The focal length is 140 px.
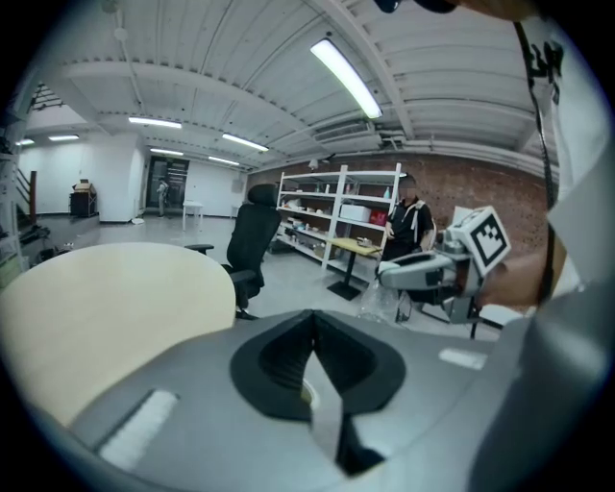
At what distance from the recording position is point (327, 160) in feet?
8.552

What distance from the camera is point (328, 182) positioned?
3.068 meters

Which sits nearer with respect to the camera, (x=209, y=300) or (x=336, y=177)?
(x=209, y=300)

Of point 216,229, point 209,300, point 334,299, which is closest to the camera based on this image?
point 209,300

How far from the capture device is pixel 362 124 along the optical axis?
1.739 meters

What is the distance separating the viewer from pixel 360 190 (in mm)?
2687

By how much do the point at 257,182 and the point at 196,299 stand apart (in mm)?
5745

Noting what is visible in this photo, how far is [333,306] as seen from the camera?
60.19 inches

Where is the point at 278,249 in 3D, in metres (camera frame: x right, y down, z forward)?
(-0.601, 0.147, 2.934)

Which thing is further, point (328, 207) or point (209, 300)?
point (328, 207)

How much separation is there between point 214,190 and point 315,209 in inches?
170.20

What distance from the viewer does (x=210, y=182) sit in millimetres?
4787

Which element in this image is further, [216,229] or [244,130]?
[216,229]

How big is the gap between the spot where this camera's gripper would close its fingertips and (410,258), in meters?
0.192

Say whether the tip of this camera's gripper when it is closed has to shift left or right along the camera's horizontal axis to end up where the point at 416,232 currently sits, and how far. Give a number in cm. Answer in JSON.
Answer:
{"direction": "right", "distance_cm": 96.4}

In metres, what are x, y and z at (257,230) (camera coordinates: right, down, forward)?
(-0.353, -0.085, 0.982)

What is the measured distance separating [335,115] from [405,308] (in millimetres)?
3188

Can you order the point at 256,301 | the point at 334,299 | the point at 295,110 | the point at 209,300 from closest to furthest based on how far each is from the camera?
the point at 209,300, the point at 256,301, the point at 334,299, the point at 295,110

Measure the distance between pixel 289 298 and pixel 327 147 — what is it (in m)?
2.977

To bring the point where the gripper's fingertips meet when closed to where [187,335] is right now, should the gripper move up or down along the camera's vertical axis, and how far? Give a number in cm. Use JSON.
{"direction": "down", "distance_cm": 13.4}

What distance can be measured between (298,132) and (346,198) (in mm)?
1718

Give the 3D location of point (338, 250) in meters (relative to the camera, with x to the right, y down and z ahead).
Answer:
(0.657, 0.170, 2.986)

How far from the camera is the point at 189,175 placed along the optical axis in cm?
432.8

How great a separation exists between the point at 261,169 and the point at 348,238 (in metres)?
4.555

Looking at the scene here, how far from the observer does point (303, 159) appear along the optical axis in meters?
3.750

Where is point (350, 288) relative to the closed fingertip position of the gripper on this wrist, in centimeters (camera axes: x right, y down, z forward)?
(60.4, 61.3, 185.6)

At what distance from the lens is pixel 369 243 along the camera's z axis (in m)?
1.654
